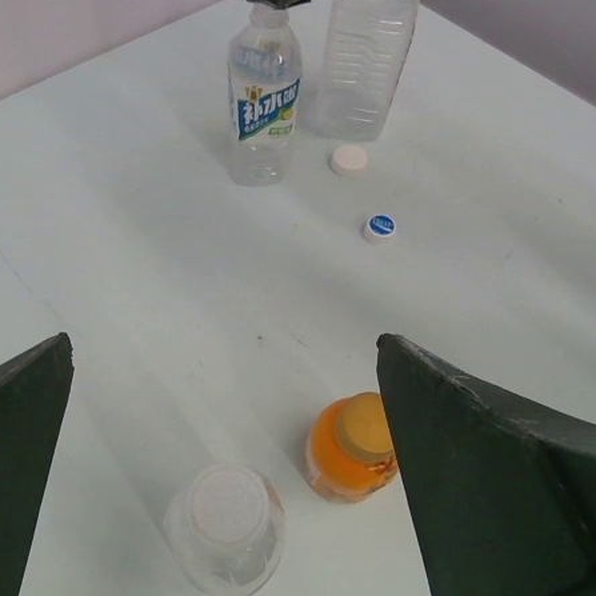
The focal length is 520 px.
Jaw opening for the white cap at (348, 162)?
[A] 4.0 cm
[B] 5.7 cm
A
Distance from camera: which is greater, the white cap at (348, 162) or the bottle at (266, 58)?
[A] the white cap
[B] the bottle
A
